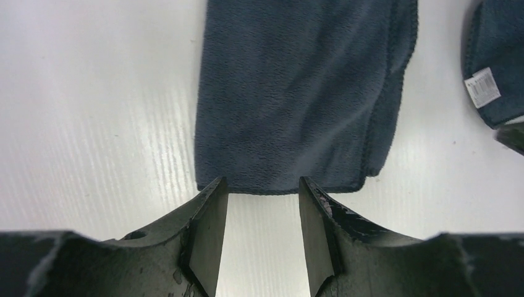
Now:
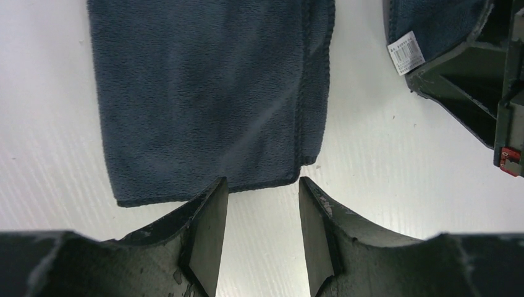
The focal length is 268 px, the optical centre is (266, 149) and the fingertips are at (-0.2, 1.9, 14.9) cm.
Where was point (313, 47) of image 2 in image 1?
[393, 69]
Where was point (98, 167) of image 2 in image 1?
[186, 153]
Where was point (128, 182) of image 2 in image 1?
[211, 169]
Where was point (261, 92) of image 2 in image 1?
[343, 103]
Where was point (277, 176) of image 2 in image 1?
[342, 183]
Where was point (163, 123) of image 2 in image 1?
[249, 120]
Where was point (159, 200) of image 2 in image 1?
[235, 190]
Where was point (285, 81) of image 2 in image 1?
[366, 97]
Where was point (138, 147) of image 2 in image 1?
[224, 139]
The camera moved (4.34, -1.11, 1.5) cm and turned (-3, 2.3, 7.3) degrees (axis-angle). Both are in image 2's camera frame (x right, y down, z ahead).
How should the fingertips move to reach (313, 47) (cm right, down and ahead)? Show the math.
Same point in image 1: (393, 69)
Lens distortion: small
With the camera's turn undone = (393, 69) rotated by (3, -2.3, -7.3) degrees = (370, 40)
Parallax in x = 370 - 313 = 57 px
Pixels from centre = 370 - 266 = 104 px
Depth = (focal length × move right - pixels from centre × move ahead) / parallax = (268 × 4.34 - 104 × 1.5) / 57 = (1163.12 - 156) / 57 = 1007.12 / 57 = 17.7 cm
Right of the camera = (x - centre x) × depth / focal length = (313 - 266) × 17.7 / 268 = 3.1 cm
Down from the camera = (y - centre y) × depth / focal length = (47 - 149) × 17.7 / 268 = -6.7 cm
From the fingertips = (right, down, depth) - fingertips = (3.1, -6.7, 17.7) - (-0.2, 1.9, 14.9) = (3.3, -8.6, 2.8) cm
Between the fingers? no
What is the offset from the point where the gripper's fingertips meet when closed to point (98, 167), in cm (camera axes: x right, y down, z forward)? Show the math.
Same point in image 1: (186, 153)
Lens distortion: small
With the camera's turn undone = (186, 153) rotated by (3, -2.3, -7.3) degrees = (174, 150)
Parallax in x = 174 - 98 = 76 px
Pixels from centre = 174 - 266 = -92 px
Depth = (focal length × move right - pixels from centre × move ahead) / parallax = (268 × 4.34 - (-92) × 1.5) / 76 = (1163.12 - (-138)) / 76 = 1301.12 / 76 = 17.1 cm
Right of the camera = (x - centre x) × depth / focal length = (98 - 266) × 17.1 / 268 = -10.7 cm
Down from the camera = (y - centre y) × depth / focal length = (167 - 149) × 17.1 / 268 = 1.1 cm
From the fingertips = (right, down, depth) - fingertips = (-10.7, 1.1, 17.1) - (-0.2, 1.9, 14.9) = (-10.5, -0.8, 2.2) cm
Between the fingers? no
